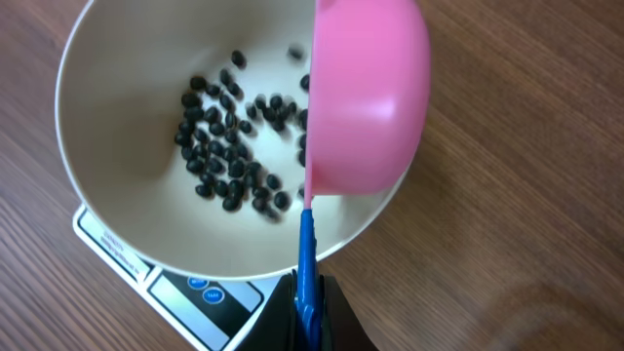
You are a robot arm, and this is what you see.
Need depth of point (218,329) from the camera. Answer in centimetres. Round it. 21cm
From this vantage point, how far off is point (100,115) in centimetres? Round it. 16cm
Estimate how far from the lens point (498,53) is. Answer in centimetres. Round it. 24cm
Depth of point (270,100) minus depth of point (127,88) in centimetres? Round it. 3cm
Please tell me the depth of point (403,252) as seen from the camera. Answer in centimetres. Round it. 23cm
